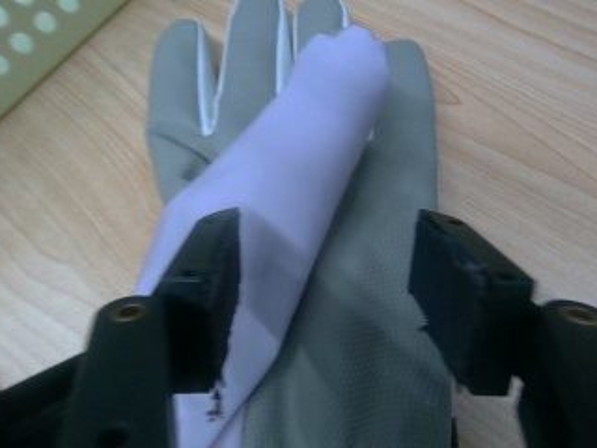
If you measured straight from point 411,417 to point 318,327 with a ruler, what would you get?
[A] 5.1 centimeters
[B] 1.6 centimeters
[C] 0.9 centimeters
[D] 2.9 centimeters
[D]
Straight-line distance, point 58,305 to point 592,27?
[A] 25.7 centimeters
[B] 12.7 centimeters
[A]
Which of these is closer to the viewer: point 592,27 or point 368,355?
[A] point 368,355
[B] point 592,27
[A]
